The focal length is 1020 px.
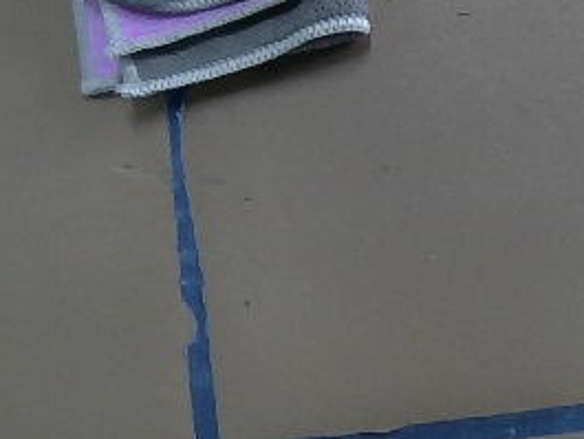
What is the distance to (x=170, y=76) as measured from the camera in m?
0.404

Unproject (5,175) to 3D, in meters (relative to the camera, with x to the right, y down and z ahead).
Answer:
(-0.117, -0.018, 0.428)

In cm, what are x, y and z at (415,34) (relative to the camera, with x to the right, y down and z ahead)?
(4.8, -7.1, 39.1)

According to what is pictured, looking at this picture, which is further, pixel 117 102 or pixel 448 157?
pixel 117 102

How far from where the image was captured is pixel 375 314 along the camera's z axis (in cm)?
37.9

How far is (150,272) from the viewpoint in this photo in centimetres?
40.5

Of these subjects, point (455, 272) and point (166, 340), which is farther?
point (166, 340)

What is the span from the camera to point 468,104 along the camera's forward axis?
1.252 feet

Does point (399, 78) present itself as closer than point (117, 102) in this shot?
Yes

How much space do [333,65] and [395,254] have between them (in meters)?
0.079

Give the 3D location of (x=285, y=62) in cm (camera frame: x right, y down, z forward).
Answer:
(-0.2, -6.2, 40.3)

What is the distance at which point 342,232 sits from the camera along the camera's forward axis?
1.270 feet

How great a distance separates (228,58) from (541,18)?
4.75 inches

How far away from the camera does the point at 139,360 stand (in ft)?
1.314

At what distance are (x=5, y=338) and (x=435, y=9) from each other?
8.43 inches

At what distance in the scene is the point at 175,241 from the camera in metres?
0.404

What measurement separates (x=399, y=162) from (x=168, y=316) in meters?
0.108

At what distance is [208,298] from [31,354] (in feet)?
0.249

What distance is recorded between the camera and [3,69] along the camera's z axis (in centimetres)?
43.6

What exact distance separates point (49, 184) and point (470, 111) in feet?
0.565

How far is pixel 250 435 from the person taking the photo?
1.262 feet
